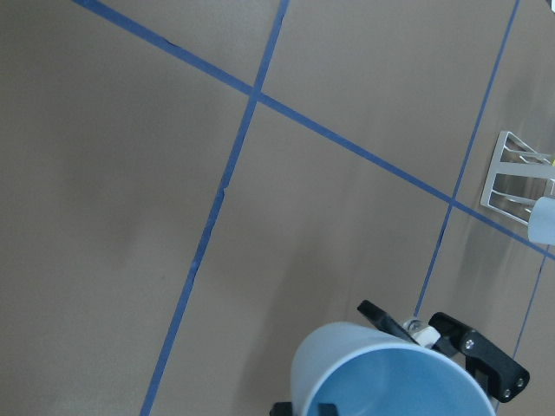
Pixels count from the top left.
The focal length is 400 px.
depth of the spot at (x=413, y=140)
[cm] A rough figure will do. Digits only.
57
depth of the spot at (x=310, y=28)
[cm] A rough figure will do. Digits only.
44
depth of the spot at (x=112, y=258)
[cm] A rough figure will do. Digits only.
36
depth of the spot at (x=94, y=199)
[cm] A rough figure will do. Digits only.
35
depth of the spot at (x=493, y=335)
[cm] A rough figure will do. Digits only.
80
